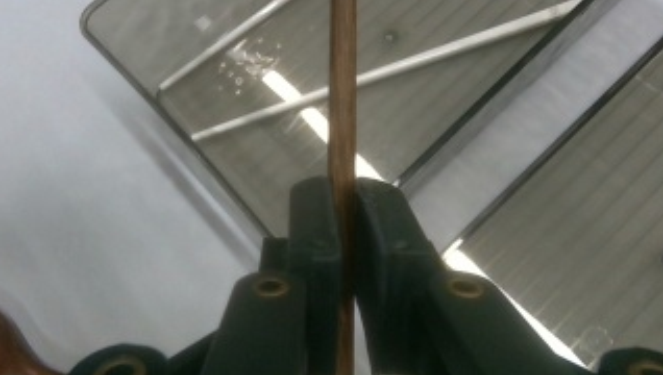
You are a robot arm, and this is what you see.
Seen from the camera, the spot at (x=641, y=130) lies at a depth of 9.7 inches.
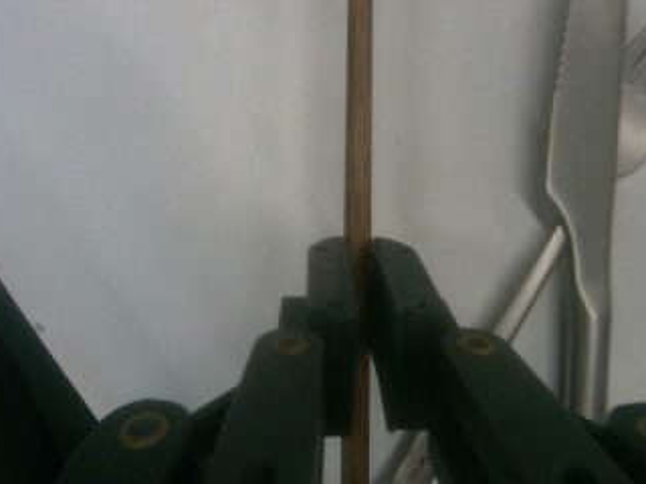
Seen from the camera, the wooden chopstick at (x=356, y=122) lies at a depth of 3.6 inches.
